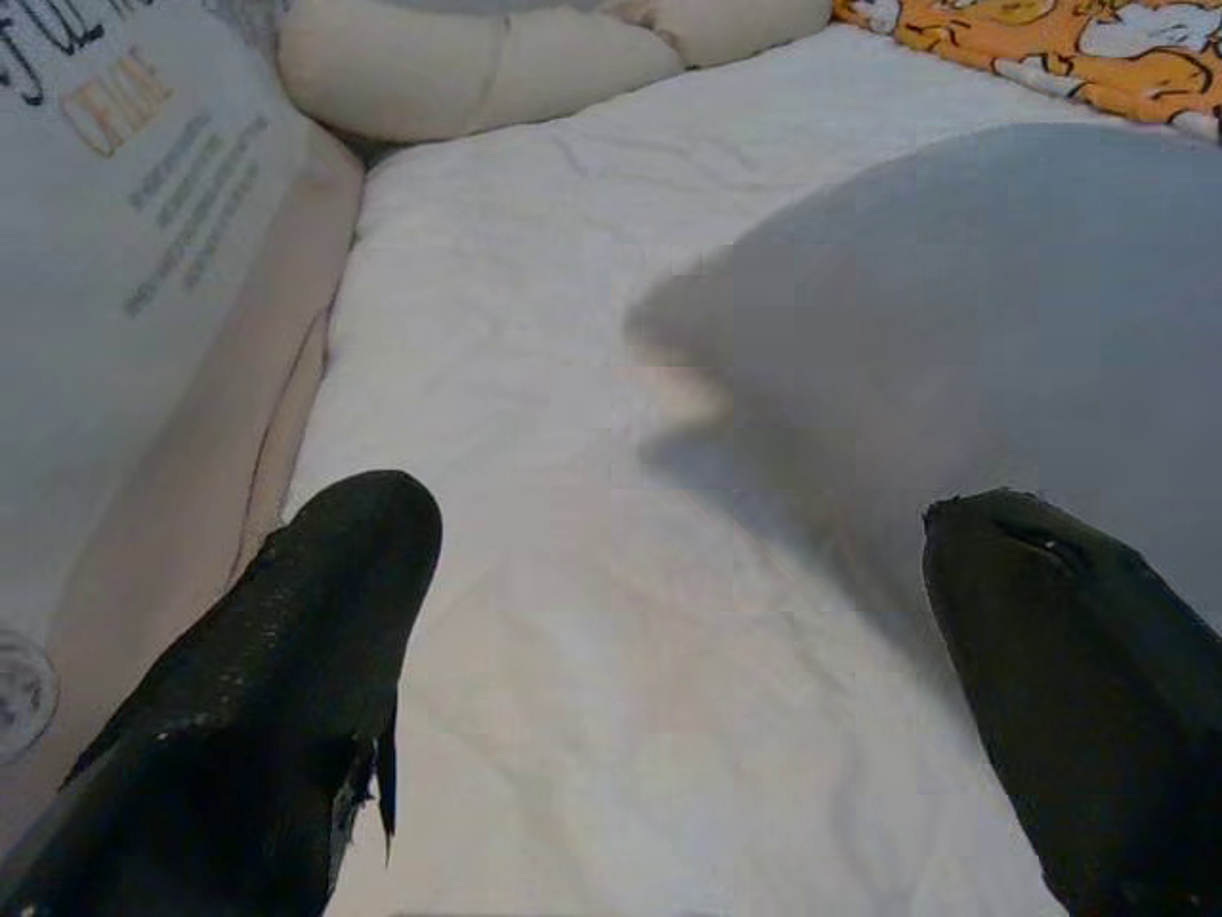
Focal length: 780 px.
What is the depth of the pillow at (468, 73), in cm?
93.1
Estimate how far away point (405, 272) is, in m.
0.706
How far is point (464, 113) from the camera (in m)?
0.957
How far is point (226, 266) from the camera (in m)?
0.602
